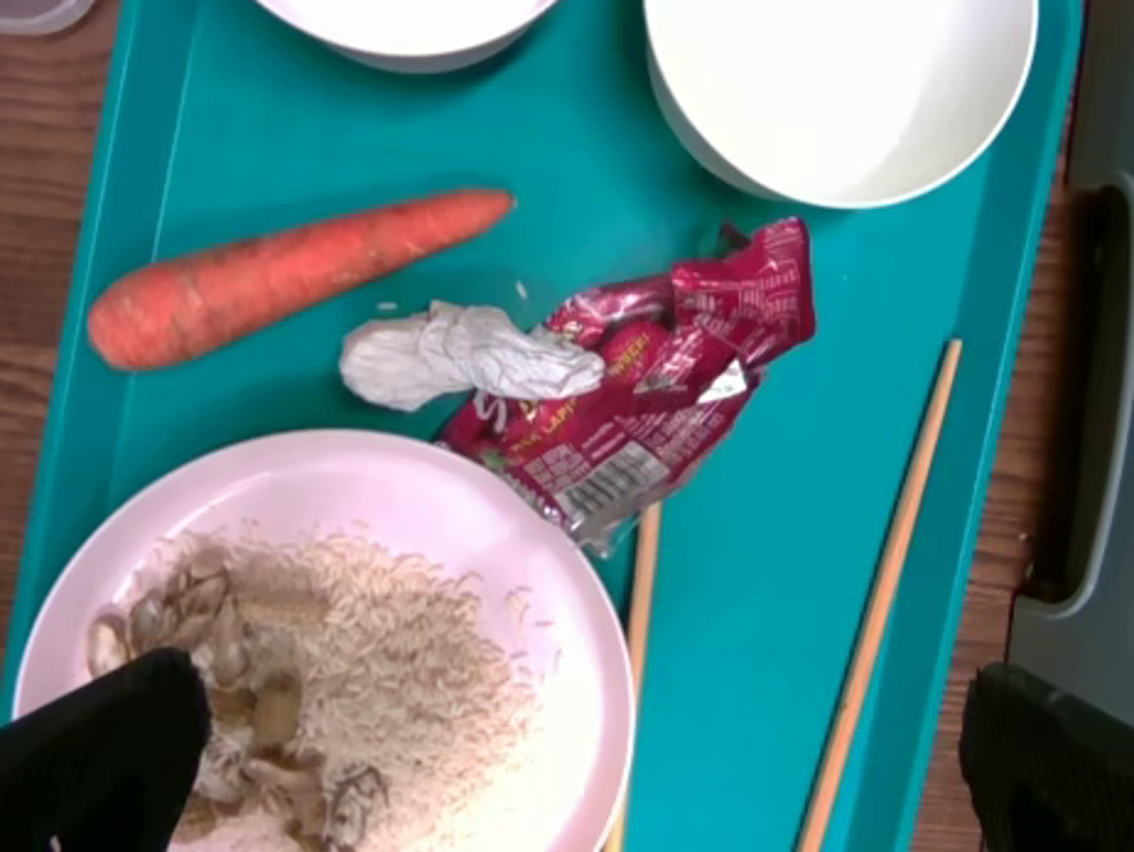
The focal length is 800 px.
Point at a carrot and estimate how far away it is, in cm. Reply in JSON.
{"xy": [187, 303], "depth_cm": 22.6}
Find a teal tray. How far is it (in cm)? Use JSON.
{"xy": [266, 138], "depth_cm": 25.1}
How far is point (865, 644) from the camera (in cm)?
28.9
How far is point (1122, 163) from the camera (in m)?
0.27
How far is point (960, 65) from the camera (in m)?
0.24
